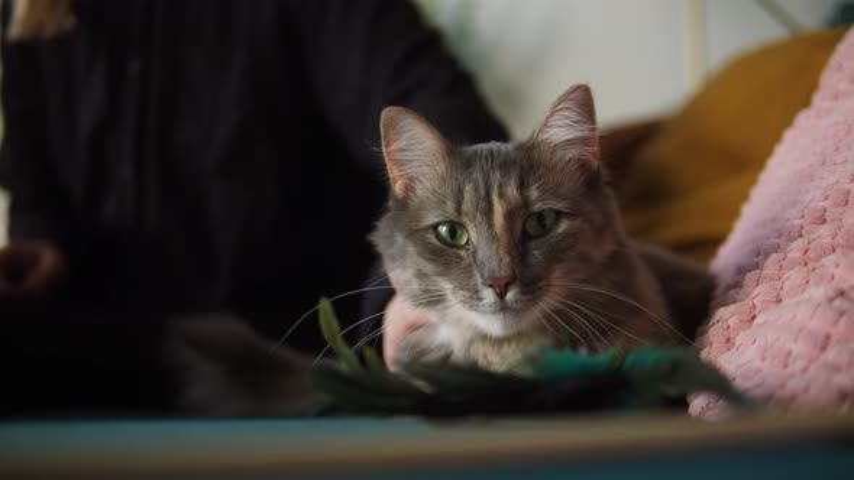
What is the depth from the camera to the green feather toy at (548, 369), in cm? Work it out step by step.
Edge pixels: (314, 380), (746, 394)
Real size parallel to the image plane: about 15.3 cm
Size in pixels = sqrt((746 - 314)^2 + (394 - 380)^2) = 432 px
Focal length: about 1320 px
Depth = focal length * real size / size in pixels = 1320 * 15.3 / 432 = 46.8 cm
